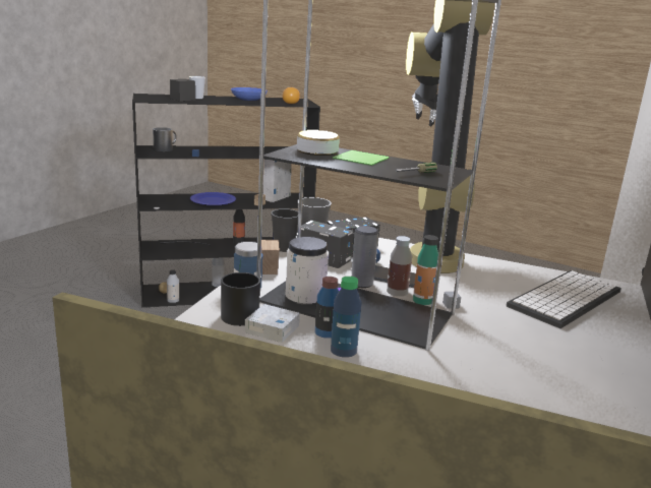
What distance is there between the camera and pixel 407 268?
4.489 ft

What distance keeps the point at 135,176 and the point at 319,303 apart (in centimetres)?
185.7

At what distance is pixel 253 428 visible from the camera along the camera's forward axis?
857 mm

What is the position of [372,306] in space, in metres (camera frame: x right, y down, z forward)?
(0.100, 0.132, 1.319)

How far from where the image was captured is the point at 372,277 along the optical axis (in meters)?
1.42

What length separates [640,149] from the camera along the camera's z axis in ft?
6.22

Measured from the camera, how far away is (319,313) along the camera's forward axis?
118.0cm

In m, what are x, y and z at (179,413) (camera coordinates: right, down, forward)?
(-0.209, 0.242, 0.896)

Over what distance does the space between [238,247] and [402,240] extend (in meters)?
0.35

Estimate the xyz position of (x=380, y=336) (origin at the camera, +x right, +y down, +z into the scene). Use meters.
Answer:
(0.108, 0.178, 1.209)

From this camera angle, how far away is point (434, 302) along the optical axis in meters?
1.13

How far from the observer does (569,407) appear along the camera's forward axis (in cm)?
102.4

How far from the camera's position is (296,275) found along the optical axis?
1.28 m

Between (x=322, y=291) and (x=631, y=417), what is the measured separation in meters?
0.56

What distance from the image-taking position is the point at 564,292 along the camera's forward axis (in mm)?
1423

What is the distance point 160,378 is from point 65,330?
165mm

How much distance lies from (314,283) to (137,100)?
1.78 m

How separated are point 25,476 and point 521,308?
157.0cm
